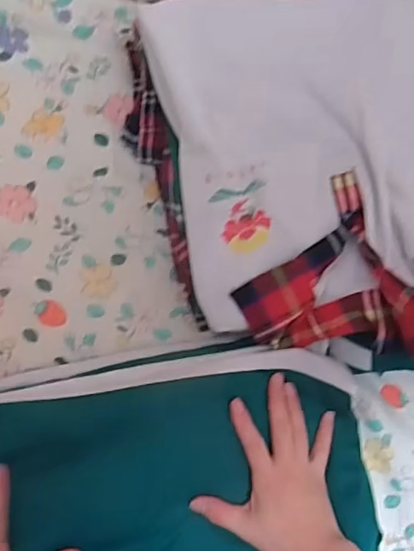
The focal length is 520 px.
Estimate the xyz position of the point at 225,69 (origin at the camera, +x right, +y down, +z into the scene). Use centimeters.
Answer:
(1.6, -17.7, 46.5)

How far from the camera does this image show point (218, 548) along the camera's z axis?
17.43 inches

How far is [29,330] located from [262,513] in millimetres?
286

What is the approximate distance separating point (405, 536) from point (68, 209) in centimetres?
49.7

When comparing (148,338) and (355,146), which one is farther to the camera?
(148,338)

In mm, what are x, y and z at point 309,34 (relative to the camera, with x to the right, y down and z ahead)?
(86, -202, 459)

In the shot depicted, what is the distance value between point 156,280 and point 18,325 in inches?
5.83

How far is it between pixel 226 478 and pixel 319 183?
278 mm

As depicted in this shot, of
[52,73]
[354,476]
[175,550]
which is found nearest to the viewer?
[175,550]

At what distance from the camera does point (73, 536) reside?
0.442 m

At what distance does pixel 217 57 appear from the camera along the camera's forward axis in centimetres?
46.2

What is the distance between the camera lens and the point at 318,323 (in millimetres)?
486

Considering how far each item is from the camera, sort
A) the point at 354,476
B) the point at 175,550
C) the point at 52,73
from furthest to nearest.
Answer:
the point at 52,73 → the point at 354,476 → the point at 175,550

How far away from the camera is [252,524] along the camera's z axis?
45.1 cm

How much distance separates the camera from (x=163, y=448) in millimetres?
463

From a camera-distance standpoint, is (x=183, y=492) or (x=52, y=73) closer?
(x=183, y=492)

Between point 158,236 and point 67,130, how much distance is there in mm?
146

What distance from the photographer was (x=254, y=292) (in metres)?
0.478

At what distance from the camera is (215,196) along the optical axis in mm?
467

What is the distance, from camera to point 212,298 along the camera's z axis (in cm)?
48.6

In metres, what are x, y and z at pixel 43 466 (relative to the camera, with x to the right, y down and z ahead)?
(-0.144, 0.169, 0.444)

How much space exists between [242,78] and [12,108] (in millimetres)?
250

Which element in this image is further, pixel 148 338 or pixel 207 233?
pixel 148 338
